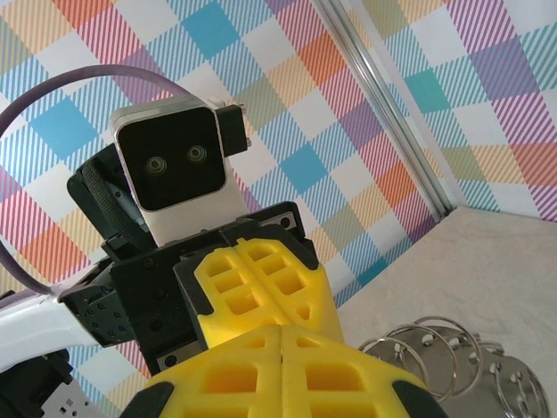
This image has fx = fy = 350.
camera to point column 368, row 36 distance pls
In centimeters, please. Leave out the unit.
74.0
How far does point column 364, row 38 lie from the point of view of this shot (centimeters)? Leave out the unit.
75.8
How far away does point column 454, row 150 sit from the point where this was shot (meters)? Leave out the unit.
0.746
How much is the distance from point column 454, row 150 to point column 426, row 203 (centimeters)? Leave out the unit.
19.4
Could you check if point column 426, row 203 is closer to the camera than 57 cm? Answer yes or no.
No
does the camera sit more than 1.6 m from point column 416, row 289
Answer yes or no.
No
